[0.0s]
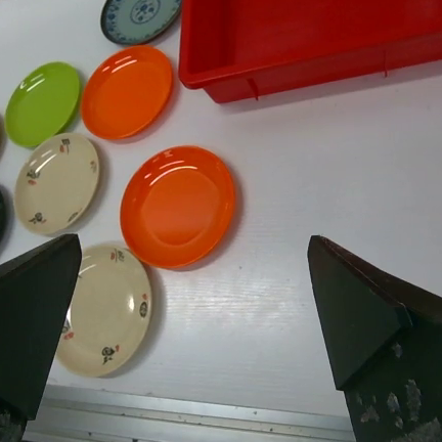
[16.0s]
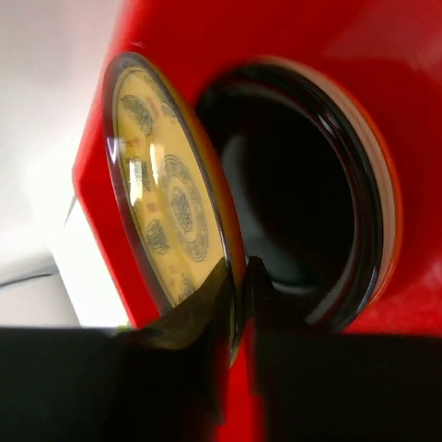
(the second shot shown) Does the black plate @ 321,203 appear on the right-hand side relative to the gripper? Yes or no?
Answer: Yes
